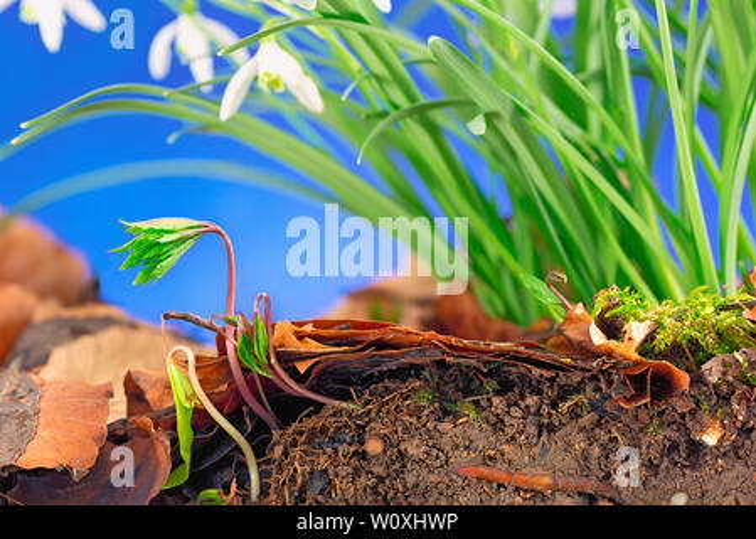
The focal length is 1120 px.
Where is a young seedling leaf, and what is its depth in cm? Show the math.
Location: (182, 423)
Edges: (172, 362), (181, 484)
Size in pixels = sqrt((181 - 172)^2 + (484 - 362)^2) = 122 px
Physical size: about 3.3 cm
Depth = focal length * physical size / size in pixels = 1120 * 3.3 / 122 = 30.3 cm
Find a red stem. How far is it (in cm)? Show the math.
Location: (231, 329)
Edges: (212, 223), (271, 428)
Size in pixels = sqrt((271 - 212)^2 + (428 - 223)^2) = 213 px
Physical size: about 6.1 cm
Depth = focal length * physical size / size in pixels = 1120 * 6.1 / 213 = 32.1 cm
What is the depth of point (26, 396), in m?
0.359
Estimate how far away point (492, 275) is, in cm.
45.7
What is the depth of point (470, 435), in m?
0.309
